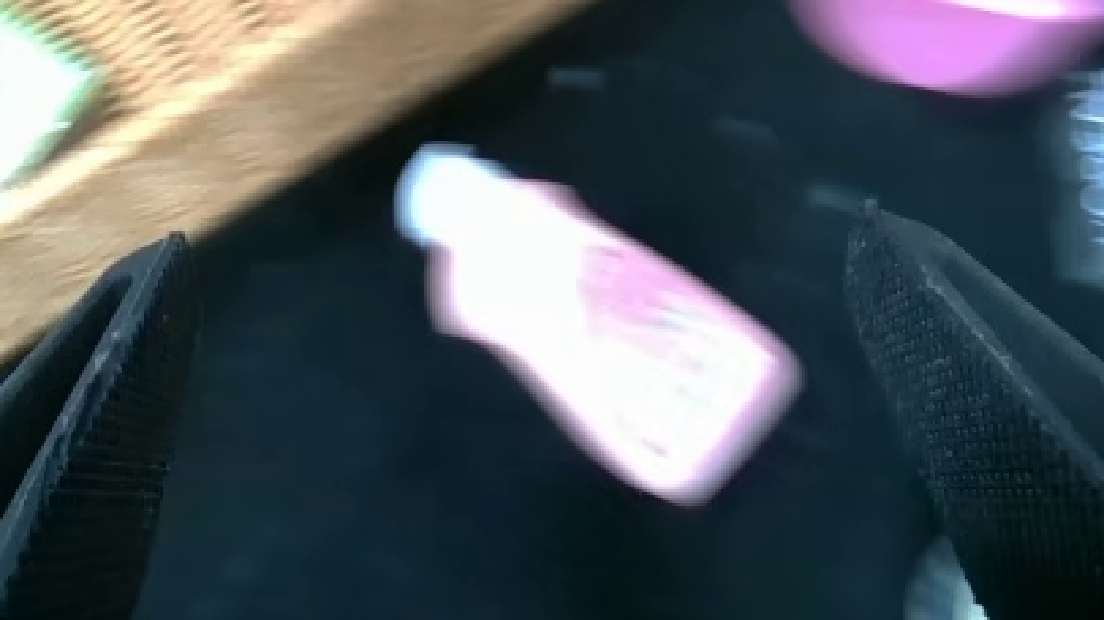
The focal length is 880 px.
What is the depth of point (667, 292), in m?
0.241
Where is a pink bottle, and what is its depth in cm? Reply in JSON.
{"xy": [664, 379], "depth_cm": 23.4}
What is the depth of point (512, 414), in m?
0.264
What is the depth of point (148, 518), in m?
0.102
